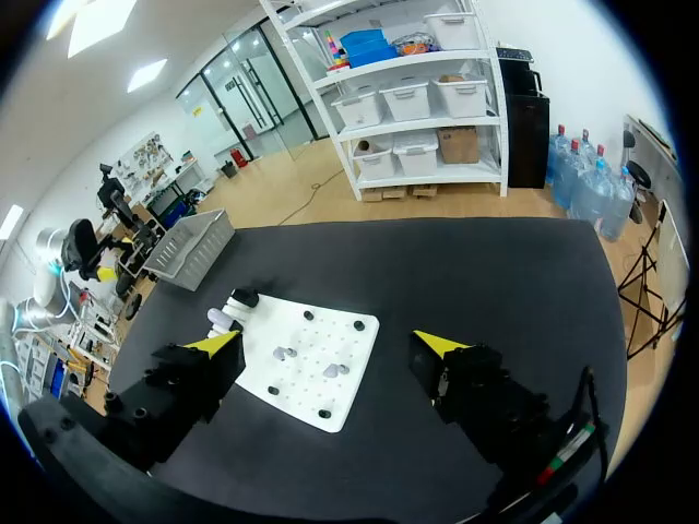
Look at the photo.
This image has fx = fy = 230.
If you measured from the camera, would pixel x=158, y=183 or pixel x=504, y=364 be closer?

Pixel x=504, y=364

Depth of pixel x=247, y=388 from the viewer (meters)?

0.28 m

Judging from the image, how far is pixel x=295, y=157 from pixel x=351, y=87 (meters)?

1.82 m

